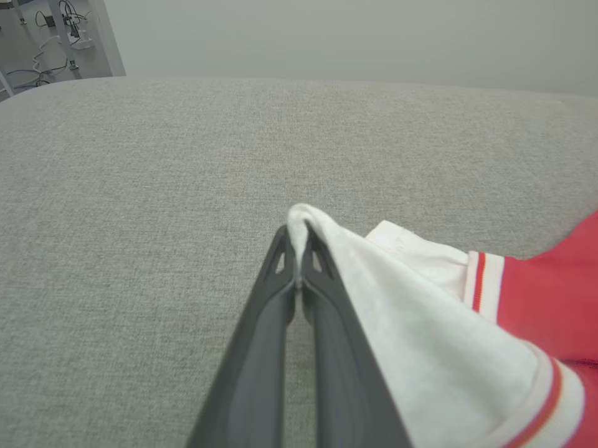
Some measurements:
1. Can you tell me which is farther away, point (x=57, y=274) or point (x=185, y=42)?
point (x=185, y=42)
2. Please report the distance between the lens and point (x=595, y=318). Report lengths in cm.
14.8
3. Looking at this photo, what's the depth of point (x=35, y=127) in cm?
25.7
